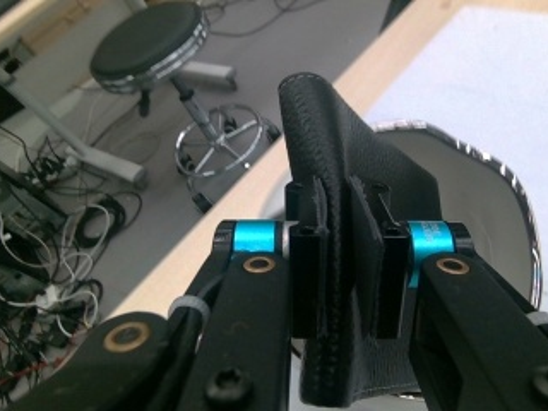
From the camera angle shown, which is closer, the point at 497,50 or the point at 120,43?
the point at 497,50

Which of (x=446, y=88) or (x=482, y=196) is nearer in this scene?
(x=482, y=196)

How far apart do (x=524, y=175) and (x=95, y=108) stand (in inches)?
81.93

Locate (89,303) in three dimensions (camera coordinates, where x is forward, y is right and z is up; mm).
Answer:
(1225, -583, -314)

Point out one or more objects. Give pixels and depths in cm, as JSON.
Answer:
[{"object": "black leather wallet", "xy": [341, 172], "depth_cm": 11.0}]

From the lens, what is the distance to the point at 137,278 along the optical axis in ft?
4.01

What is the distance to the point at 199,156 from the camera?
4.541 ft

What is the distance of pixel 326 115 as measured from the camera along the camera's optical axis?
116 millimetres

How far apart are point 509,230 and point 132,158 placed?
1612 millimetres

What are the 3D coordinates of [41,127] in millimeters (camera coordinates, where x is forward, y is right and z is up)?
(2001, -1191, 402)

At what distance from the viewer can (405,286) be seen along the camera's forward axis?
0.272 feet

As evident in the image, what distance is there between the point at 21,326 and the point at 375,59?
1.38m

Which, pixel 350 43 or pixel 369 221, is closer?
pixel 369 221

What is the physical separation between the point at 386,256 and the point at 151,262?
4.082 ft

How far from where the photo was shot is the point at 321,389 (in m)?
0.10

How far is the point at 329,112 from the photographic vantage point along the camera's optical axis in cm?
11.7

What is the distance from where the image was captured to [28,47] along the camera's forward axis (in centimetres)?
147.4

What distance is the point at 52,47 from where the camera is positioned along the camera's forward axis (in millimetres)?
1454
